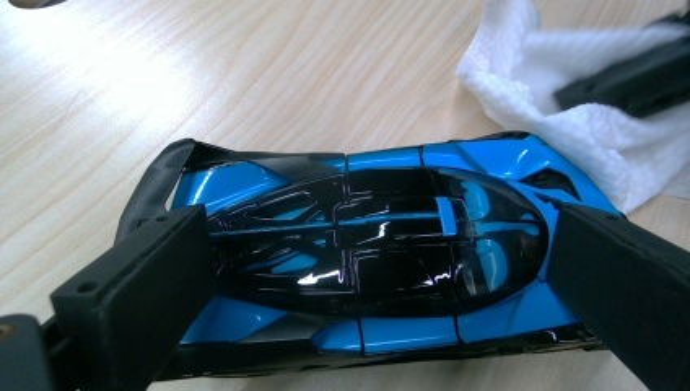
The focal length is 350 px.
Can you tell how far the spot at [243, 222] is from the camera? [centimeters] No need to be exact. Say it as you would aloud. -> nine centimetres
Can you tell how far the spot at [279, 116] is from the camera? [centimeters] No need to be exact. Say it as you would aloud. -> sixteen centimetres
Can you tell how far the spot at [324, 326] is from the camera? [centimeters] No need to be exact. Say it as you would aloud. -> nine centimetres
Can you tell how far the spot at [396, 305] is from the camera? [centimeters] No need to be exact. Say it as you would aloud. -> nine centimetres
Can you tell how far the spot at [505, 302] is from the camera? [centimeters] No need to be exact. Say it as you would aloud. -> nine centimetres
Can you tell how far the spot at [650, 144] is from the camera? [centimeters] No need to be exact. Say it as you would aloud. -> twelve centimetres
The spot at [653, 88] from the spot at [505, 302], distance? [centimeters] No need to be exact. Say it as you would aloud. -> nine centimetres
